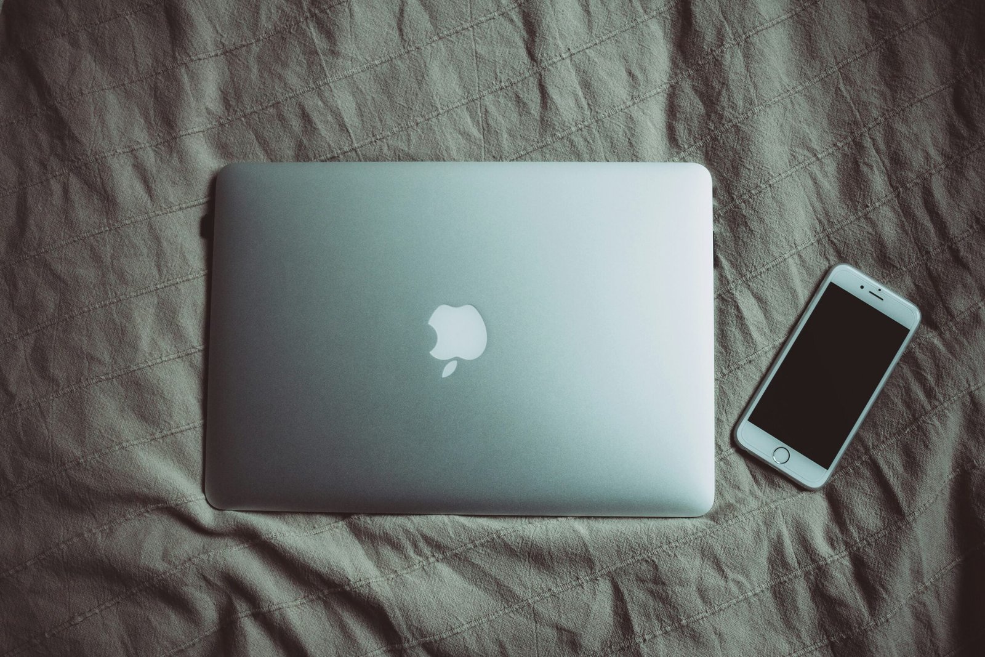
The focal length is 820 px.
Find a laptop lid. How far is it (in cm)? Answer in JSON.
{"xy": [461, 340], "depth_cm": 51.7}
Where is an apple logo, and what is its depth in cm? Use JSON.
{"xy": [457, 335], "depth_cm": 51.7}
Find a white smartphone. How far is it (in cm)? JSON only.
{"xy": [827, 376], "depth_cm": 55.0}
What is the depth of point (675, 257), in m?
0.53
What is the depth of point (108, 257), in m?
0.57
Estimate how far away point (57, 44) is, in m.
0.59
